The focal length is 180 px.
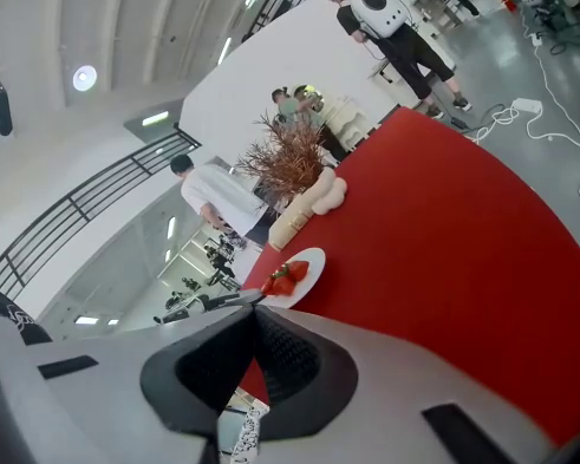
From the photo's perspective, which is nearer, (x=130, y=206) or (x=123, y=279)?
(x=130, y=206)

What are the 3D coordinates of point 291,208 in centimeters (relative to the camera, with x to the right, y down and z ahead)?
(0.5, -7.9, 59.7)

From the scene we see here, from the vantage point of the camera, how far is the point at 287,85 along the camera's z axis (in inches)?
96.15

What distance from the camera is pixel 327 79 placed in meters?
2.262

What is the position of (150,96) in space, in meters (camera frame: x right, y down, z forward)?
(-3.789, -3.881, 3.269)

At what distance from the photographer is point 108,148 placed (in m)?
2.318

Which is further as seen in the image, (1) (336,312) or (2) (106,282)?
(2) (106,282)

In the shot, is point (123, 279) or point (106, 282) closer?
point (106, 282)

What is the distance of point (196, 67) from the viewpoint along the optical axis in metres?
3.822

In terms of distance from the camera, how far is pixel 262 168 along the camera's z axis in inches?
14.51

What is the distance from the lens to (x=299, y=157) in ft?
1.173

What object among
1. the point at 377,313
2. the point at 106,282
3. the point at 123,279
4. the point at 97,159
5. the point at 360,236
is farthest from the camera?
the point at 123,279

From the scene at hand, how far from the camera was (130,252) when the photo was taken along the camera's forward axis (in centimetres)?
290.6

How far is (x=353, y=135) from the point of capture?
2593 mm

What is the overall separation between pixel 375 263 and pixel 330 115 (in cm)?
308.2

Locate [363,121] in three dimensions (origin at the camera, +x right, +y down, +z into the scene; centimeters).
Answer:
(117.0, -165.3, 241.4)

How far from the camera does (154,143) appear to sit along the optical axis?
3.010 metres

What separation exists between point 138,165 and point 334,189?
4037mm

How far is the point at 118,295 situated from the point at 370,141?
5.814m

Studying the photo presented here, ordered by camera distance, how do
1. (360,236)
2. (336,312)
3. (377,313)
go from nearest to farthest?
(377,313) < (336,312) < (360,236)

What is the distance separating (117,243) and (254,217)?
302.0cm

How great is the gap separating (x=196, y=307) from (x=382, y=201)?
1.129ft

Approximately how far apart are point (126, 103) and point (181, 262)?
5.083 metres
